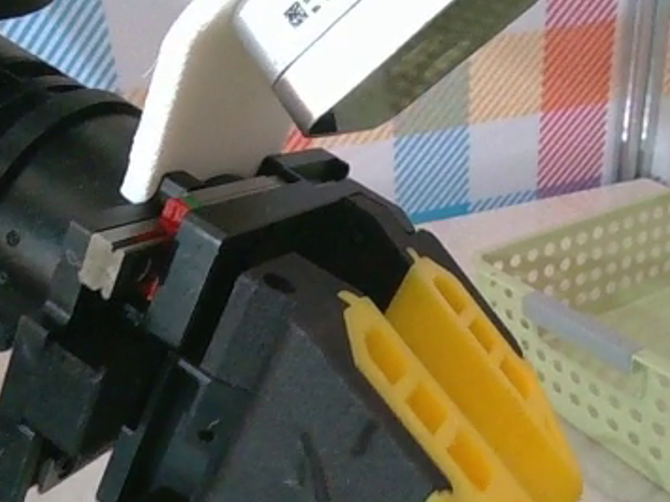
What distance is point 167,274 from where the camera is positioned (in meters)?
0.13

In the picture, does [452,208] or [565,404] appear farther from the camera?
[452,208]

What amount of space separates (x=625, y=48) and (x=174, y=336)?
0.81 metres

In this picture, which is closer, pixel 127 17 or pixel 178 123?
pixel 178 123

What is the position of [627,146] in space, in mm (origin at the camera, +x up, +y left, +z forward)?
(118, -334, 865)

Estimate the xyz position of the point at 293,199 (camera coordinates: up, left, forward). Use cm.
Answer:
(1.0, 0.9, 15.4)

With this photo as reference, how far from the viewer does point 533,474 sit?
0.16m

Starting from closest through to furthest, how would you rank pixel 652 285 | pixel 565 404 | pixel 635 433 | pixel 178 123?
pixel 178 123, pixel 635 433, pixel 565 404, pixel 652 285

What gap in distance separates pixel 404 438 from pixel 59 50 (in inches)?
24.28

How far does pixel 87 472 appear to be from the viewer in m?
0.43

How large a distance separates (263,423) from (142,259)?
3.4 centimetres

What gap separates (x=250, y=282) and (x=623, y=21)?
2.652 ft

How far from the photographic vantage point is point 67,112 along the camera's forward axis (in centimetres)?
15.9

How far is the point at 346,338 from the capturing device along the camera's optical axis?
122mm

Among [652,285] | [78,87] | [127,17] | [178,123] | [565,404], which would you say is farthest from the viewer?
[127,17]

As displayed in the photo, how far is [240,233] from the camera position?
0.13 metres

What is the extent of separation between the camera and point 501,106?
81.1 centimetres

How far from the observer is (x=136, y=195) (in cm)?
14.5

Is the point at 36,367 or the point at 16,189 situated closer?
the point at 36,367

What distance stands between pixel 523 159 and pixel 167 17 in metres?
0.41

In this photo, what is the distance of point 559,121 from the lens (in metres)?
0.84

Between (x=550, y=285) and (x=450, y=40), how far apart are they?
417 mm

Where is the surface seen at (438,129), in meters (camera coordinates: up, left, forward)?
(0.126, -0.108, 0.795)
